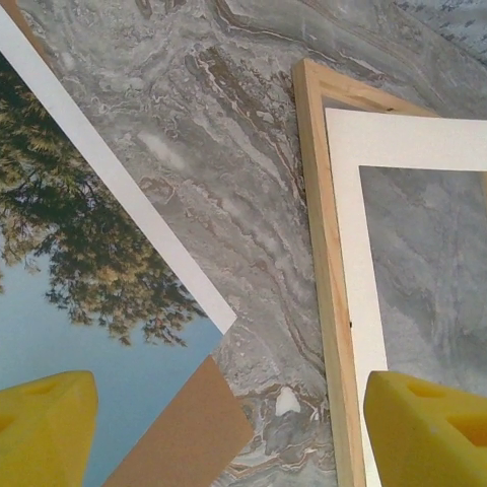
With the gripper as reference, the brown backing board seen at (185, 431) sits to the left.
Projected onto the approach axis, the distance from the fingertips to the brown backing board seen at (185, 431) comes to 8.2 centimeters.
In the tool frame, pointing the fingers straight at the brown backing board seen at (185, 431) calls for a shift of 2.4 centimeters to the left and 11.3 centimeters down.
